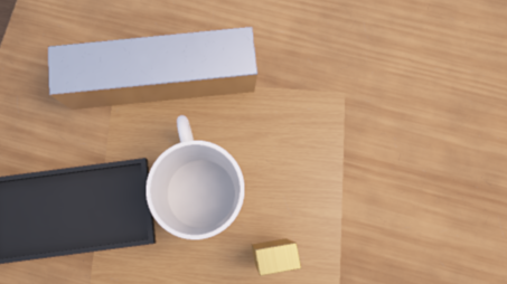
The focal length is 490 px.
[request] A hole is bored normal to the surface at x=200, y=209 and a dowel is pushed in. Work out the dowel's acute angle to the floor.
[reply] 90 degrees
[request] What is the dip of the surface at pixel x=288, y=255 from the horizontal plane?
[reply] 0 degrees
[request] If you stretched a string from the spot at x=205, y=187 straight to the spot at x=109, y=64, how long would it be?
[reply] 16.2 cm
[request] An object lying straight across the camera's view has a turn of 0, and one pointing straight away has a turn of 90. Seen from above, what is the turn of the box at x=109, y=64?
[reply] 6 degrees
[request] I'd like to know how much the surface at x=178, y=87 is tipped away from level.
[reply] 90 degrees
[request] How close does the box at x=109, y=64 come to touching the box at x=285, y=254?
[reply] 16.1 cm
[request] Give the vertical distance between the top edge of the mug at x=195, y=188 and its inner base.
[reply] 8.3 cm
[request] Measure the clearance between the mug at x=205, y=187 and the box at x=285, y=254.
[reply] 3.1 cm
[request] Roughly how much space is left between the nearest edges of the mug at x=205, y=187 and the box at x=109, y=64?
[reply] 3.0 cm
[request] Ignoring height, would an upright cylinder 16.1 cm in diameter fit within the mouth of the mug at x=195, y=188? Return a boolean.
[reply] false
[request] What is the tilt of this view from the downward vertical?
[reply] 9 degrees
